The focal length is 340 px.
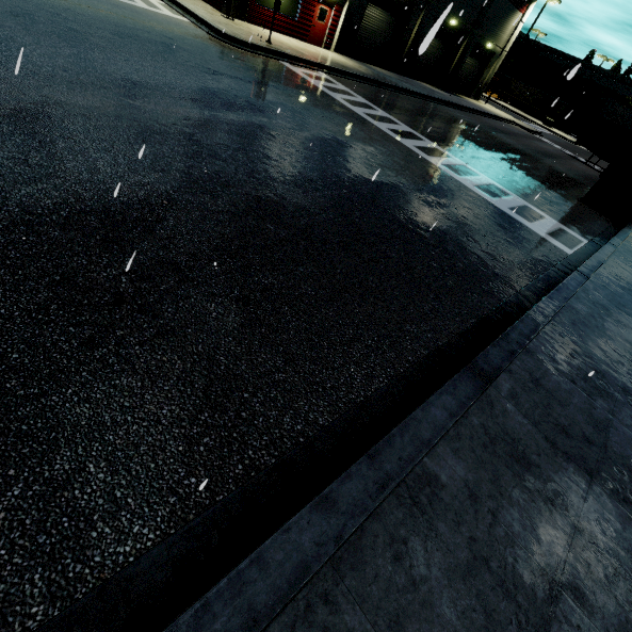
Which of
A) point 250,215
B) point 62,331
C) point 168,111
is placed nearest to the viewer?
point 62,331

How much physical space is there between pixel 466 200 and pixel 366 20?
22240mm

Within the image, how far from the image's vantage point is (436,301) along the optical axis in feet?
17.8

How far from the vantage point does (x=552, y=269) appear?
810 centimetres

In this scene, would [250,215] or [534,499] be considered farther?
[250,215]

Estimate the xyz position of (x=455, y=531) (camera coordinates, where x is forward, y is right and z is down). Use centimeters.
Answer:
(264, 107, 164)

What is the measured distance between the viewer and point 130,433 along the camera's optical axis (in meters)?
2.59

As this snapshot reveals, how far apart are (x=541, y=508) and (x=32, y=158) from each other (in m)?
6.99

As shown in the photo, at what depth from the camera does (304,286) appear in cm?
453

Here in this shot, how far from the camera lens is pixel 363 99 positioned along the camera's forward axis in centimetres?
1579

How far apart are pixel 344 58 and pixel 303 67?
9145 millimetres

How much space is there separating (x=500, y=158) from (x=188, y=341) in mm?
19643

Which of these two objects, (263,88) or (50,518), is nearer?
(50,518)

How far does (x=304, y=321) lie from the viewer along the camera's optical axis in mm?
4062

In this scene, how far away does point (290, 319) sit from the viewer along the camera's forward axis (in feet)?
13.2

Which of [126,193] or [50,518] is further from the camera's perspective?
[126,193]

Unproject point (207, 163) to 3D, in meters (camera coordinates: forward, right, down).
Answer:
(6.00, -1.93, -2.71)

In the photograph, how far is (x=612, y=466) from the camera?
3.74 m

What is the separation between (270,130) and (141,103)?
2856 mm

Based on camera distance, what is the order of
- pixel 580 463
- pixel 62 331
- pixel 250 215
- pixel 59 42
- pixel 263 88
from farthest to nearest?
pixel 263 88 > pixel 59 42 > pixel 250 215 > pixel 580 463 > pixel 62 331

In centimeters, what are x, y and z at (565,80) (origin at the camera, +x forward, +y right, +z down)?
(6044, 4518, -4274)

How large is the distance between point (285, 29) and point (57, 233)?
23.4 metres

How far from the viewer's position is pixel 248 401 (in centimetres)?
310
